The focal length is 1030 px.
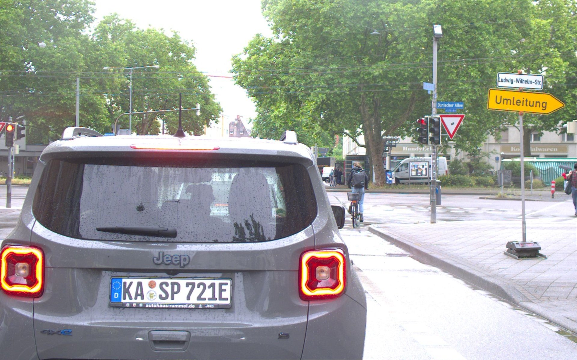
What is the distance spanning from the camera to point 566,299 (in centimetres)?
1211

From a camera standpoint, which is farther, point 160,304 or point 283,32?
point 283,32

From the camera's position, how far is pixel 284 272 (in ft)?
14.4

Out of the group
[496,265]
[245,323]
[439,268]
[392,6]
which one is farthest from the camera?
[392,6]

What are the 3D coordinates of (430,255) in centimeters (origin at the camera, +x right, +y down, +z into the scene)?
(259, 141, 1852)

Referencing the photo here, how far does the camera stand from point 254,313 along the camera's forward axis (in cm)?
436

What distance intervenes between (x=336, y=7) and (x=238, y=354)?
66.8 meters

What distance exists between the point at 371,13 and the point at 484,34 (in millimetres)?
7777

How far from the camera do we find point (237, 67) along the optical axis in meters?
76.8

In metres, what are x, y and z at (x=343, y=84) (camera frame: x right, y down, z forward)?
(3.91, -6.28, 70.99)

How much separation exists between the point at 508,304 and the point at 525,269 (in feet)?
9.81

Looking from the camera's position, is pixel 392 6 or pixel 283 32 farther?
pixel 283 32

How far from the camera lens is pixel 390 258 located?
18.3m

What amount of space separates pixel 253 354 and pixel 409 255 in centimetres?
1503

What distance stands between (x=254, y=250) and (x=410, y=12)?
217ft

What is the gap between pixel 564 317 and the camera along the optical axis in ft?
35.8

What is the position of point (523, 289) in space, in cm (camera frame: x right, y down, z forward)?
(293, 139, 1276)

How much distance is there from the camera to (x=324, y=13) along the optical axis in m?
71.6

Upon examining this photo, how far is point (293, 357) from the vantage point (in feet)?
14.3

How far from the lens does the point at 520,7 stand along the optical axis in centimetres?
7368

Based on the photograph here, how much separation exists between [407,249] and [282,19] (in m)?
55.9

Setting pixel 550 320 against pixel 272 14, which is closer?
pixel 550 320

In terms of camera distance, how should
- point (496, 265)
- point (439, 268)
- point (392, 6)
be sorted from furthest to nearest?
point (392, 6)
point (439, 268)
point (496, 265)
